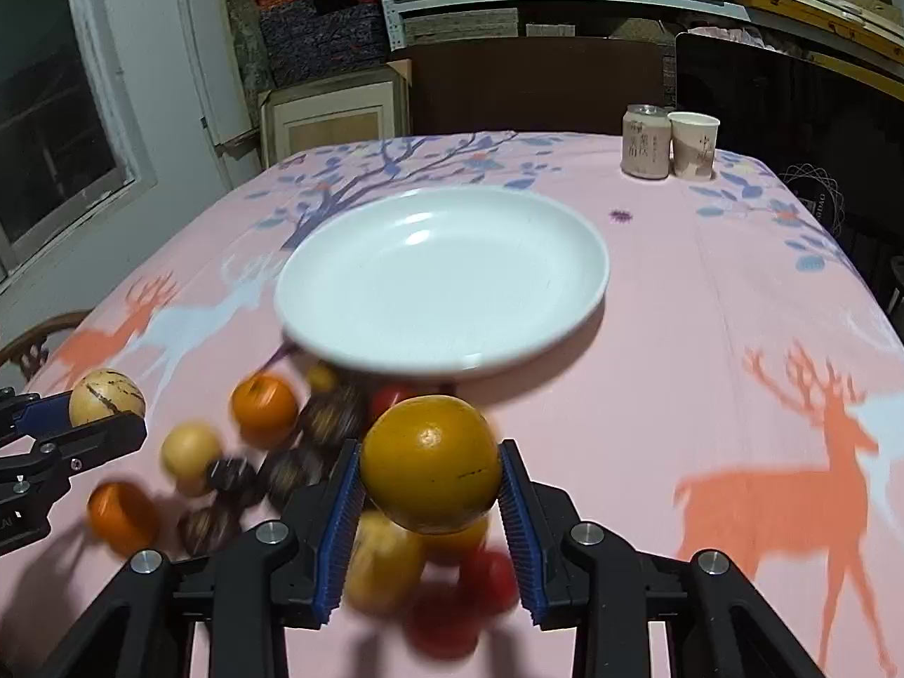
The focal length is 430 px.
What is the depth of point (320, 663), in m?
0.151
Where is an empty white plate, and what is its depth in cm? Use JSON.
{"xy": [439, 279], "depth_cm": 35.0}
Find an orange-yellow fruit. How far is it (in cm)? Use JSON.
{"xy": [429, 460], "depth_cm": 10.1}
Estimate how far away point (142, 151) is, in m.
1.136
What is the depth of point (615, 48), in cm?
99.8
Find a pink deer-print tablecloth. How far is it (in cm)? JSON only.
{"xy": [780, 356], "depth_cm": 23.4}
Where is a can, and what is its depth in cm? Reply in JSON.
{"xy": [645, 142], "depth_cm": 44.8}
